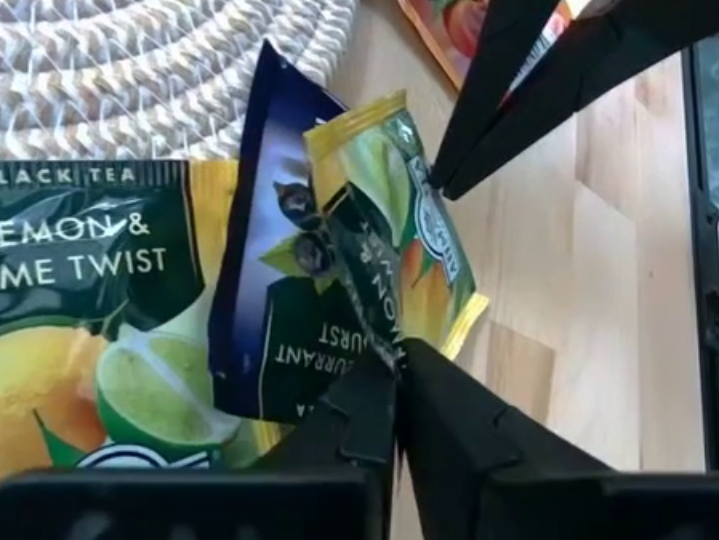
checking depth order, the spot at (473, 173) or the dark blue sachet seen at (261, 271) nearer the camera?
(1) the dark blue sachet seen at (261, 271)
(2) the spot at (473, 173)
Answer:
1
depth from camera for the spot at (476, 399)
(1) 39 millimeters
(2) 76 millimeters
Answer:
2
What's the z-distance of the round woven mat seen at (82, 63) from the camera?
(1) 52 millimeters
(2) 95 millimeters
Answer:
2
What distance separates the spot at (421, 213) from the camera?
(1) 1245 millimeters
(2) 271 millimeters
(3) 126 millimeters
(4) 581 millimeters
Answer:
3
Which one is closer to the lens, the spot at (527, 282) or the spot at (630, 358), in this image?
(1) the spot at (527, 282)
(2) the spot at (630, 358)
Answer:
1
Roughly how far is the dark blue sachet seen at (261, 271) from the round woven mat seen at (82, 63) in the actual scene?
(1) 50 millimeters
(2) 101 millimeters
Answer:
1
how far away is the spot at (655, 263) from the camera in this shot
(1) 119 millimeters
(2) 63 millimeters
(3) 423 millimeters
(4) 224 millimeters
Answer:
4
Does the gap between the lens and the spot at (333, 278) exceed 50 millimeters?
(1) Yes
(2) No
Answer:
1
